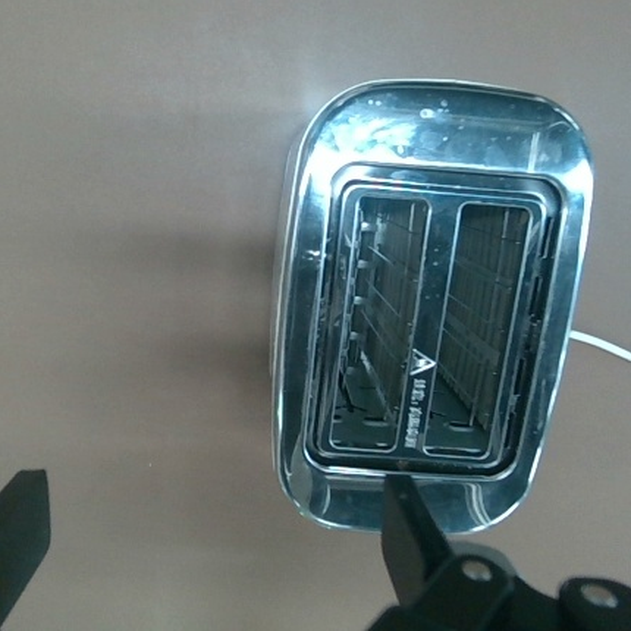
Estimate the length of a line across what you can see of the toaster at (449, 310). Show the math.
True span ≈ 15.9 cm
Endpoints: (275, 290), (571, 325)
Span in the image = √((571 - 275)² + (325 - 290)²) = 298 px
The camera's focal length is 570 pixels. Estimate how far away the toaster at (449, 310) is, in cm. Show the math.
Depth = focal length · true span / span in the image = 570 · 15.9 / 298 = 30.4 cm
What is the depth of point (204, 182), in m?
0.463
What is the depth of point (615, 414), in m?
0.504
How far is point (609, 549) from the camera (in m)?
0.532
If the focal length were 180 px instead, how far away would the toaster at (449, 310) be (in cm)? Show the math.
Depth = focal length · true span / span in the image = 180 · 15.9 / 298 = 9.6 cm
